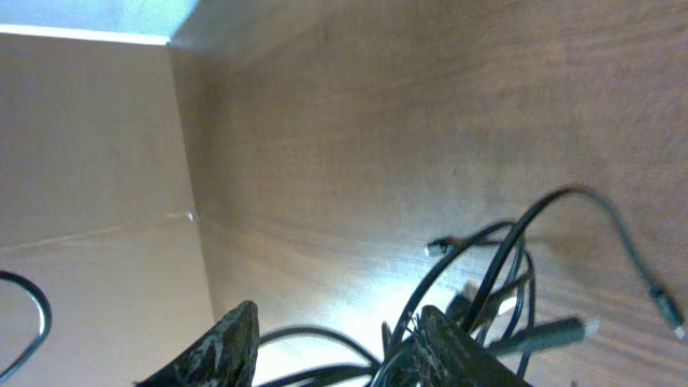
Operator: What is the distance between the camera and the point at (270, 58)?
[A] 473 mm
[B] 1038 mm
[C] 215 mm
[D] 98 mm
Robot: [A]
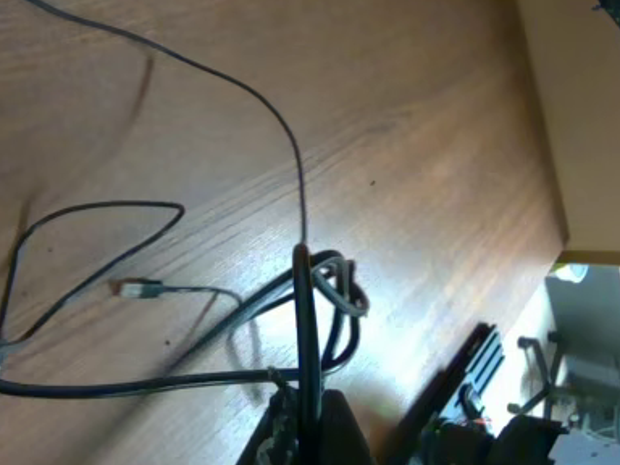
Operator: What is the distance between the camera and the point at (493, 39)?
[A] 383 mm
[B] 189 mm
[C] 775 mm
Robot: [C]
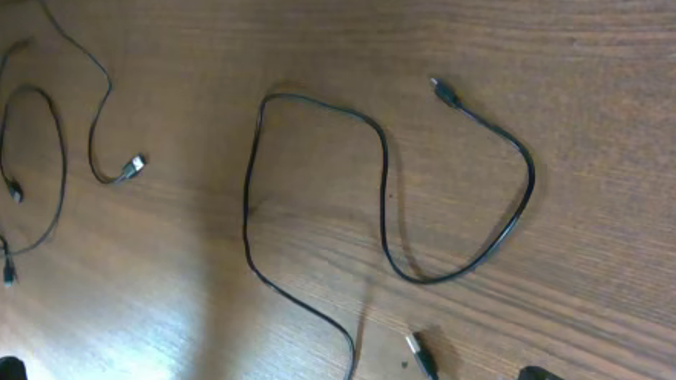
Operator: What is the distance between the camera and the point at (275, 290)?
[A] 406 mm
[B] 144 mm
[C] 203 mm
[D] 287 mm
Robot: [A]
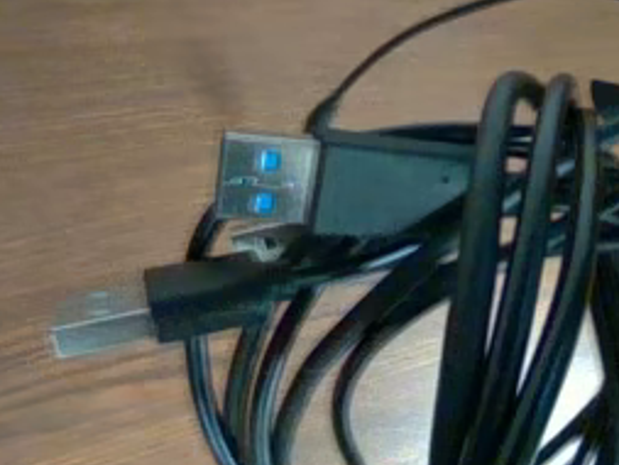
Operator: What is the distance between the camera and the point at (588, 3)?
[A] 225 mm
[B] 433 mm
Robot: [B]
